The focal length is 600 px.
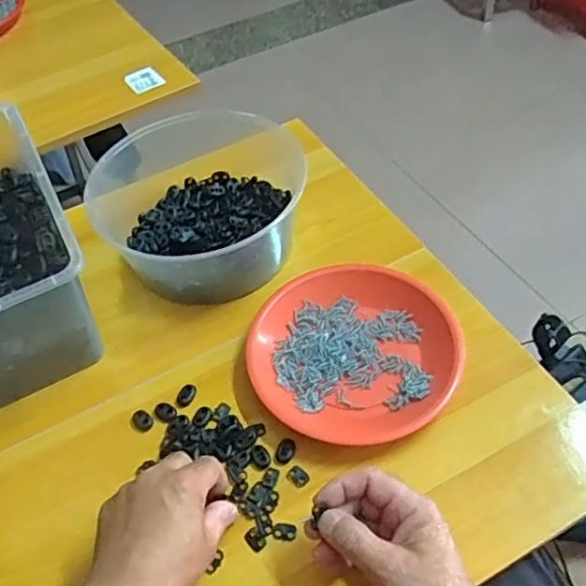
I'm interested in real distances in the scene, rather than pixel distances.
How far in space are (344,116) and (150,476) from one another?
1.580 meters

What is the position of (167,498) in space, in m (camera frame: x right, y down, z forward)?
(-0.086, 0.141, 0.414)

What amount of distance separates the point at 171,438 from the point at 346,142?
58.60 inches

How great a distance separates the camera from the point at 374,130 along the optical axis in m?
1.837

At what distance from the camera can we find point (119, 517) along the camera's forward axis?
418 millimetres

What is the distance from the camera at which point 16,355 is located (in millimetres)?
555

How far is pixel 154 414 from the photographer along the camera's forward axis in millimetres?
561

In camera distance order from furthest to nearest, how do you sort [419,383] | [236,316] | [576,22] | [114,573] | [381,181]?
[576,22] > [381,181] > [236,316] > [419,383] > [114,573]

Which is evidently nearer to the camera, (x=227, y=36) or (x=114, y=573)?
(x=114, y=573)

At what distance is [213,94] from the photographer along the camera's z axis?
6.317ft

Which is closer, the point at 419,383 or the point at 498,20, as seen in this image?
the point at 419,383

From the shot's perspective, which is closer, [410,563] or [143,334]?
[410,563]

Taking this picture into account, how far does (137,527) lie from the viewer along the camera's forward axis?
404 mm

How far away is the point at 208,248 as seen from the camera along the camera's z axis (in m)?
0.637

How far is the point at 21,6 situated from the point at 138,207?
746 mm

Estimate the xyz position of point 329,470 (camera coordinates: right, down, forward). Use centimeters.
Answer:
(3.2, 15.1, 51.6)

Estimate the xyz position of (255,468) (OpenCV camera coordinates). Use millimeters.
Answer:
(-32, 150, 517)

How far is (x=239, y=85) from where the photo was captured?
1913 mm

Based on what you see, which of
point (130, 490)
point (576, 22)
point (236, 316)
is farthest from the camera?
point (576, 22)

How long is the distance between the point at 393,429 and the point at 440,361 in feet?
0.263

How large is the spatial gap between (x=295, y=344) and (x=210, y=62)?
1703 mm

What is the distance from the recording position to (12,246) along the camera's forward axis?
23.93 inches

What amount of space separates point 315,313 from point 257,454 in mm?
158
